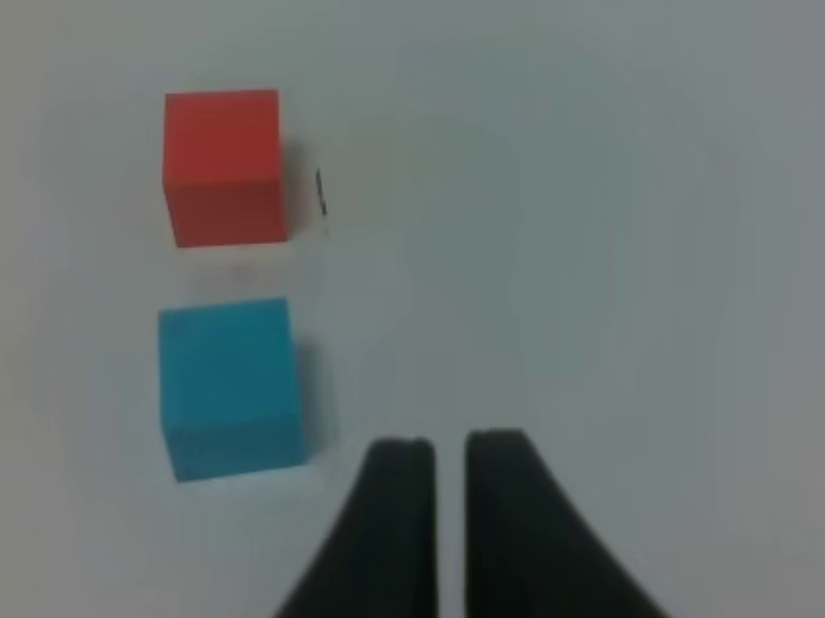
In this image, the depth of the small light-blue matte cube at [229, 371] is roughly 349mm.
The TCP must translate sideways to align with the small light-blue matte cube at [229, 371], by 52mm to the left.
To grasp the small red matte cube at [221, 147], the jaws have to slide left.
